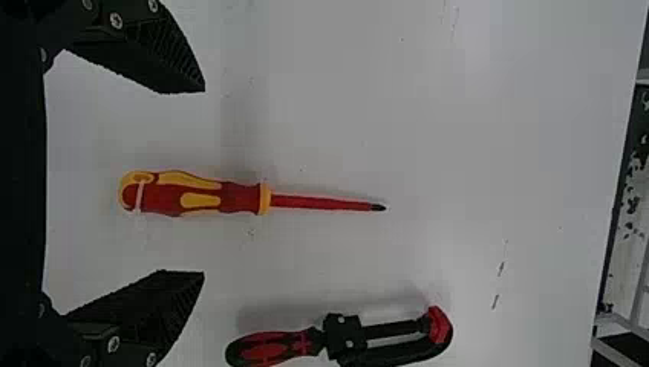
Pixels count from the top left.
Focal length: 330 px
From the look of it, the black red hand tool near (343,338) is 27.1 centimetres from the camera.
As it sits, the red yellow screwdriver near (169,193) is 3.2 centimetres tall.
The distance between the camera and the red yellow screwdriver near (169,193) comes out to 22.1 centimetres.
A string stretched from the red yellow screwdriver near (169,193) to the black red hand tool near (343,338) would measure 17.7 centimetres.
